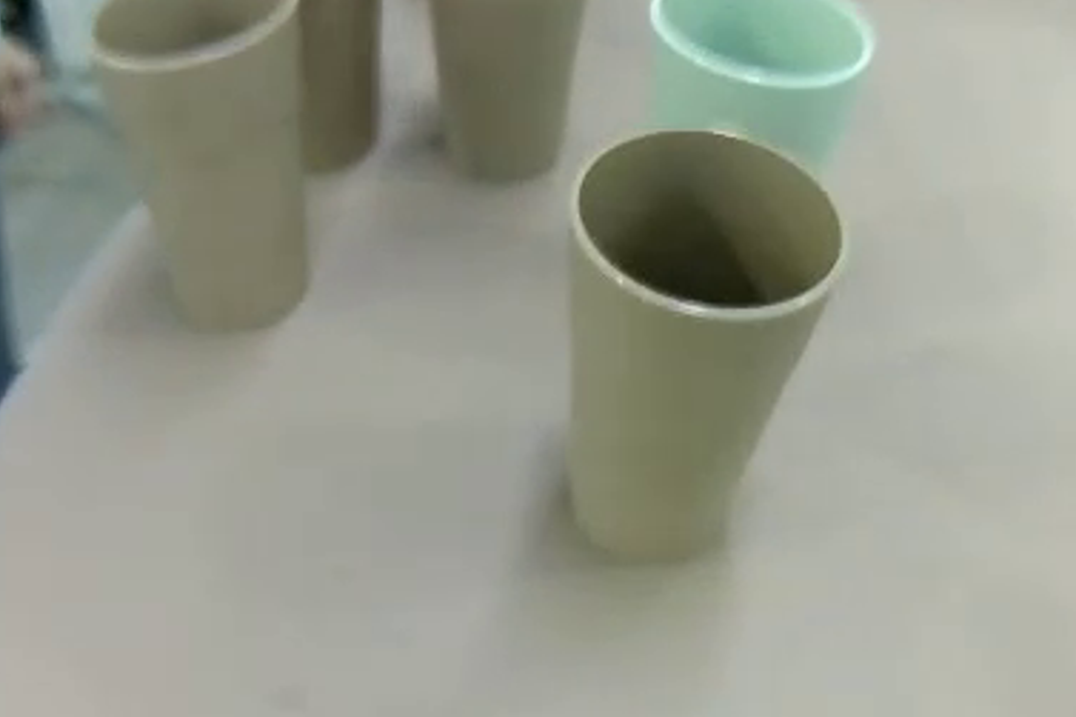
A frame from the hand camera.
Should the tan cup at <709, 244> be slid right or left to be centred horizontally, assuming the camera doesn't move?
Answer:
left
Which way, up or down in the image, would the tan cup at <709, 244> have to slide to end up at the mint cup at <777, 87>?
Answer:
up
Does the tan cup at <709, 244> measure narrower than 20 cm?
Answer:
Yes
